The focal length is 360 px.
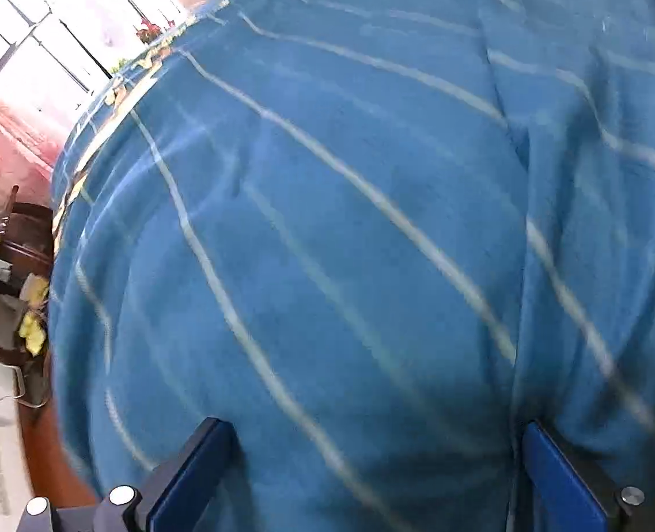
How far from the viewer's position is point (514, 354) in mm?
97

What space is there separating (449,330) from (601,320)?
5.3 cm

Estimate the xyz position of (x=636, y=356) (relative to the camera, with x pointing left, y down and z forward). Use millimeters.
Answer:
(-97, 25, 77)

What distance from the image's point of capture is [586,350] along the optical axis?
87 mm

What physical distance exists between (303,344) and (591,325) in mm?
98

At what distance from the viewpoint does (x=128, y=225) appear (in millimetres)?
186

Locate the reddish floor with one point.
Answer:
[49,473]

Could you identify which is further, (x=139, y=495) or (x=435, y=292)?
(x=435, y=292)

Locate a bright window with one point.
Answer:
(44,35)

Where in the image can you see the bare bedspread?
[343, 243]

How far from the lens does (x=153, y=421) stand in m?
0.129

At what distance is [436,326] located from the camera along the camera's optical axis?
10.6 centimetres

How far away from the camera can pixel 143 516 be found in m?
0.059

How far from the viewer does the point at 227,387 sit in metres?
0.123

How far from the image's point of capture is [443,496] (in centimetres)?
9.0

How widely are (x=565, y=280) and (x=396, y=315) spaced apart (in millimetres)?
58

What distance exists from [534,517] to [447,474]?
3.5cm

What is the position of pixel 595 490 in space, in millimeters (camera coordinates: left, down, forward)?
(-62, 51, 51)
